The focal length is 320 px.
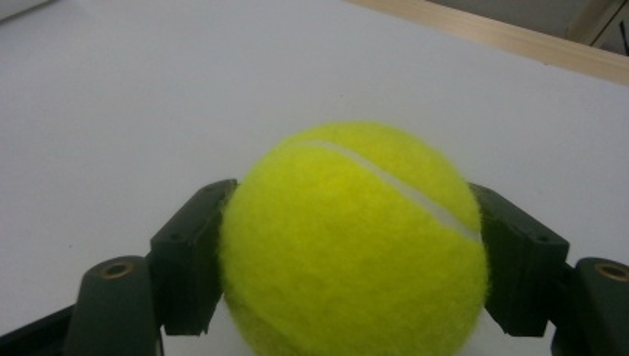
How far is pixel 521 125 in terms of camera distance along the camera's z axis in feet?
0.710

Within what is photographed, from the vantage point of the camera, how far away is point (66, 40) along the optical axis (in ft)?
0.829

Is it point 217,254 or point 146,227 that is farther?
point 146,227

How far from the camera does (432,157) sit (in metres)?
0.075

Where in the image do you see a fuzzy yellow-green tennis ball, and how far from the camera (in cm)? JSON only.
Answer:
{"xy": [355, 245], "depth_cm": 6.3}

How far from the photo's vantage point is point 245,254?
2.76 inches

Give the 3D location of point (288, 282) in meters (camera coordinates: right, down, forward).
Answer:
(-0.005, 0.021, 0.065)

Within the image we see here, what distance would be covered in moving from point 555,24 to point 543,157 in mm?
2103

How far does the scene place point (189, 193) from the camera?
0.574 ft

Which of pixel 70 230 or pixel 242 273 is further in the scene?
pixel 70 230

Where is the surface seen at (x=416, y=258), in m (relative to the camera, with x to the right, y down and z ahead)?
(0.020, 0.016, 0.063)

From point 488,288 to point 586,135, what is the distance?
0.200 meters

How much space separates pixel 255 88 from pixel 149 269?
18.2 cm

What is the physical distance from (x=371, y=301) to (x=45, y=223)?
0.581 feet

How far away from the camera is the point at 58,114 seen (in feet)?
0.674

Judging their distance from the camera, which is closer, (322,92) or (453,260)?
(453,260)

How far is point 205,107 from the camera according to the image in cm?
21.4

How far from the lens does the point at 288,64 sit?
24.5cm
